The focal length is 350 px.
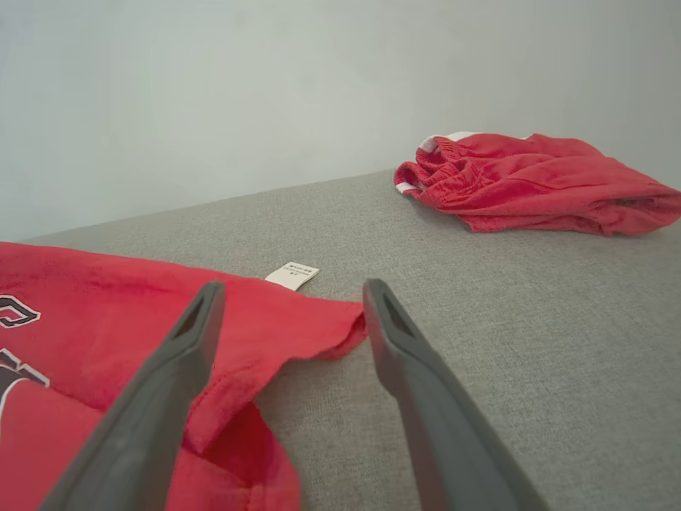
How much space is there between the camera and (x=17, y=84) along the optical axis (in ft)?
1.49

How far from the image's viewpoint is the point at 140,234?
0.34m

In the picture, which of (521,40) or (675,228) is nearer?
(675,228)

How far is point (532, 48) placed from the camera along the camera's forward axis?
0.55 meters

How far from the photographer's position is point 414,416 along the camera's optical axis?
73mm

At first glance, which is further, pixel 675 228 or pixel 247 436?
pixel 675 228

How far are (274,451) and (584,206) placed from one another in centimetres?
25.7

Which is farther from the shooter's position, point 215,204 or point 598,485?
point 215,204

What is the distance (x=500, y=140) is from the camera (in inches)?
13.85

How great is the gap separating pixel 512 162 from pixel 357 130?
31.9cm

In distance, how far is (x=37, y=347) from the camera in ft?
0.66

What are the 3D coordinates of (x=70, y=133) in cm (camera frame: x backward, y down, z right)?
(-49.5, -18.7, -41.0)

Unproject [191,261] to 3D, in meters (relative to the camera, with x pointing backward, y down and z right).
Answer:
(-0.281, 0.005, -0.126)

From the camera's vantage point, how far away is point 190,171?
0.55 metres

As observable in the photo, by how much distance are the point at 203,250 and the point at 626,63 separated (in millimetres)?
688

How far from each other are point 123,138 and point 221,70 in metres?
0.18

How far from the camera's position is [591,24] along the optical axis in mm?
540

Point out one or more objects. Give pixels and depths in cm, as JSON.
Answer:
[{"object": "jersey", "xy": [99, 299], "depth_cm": 23.5}]
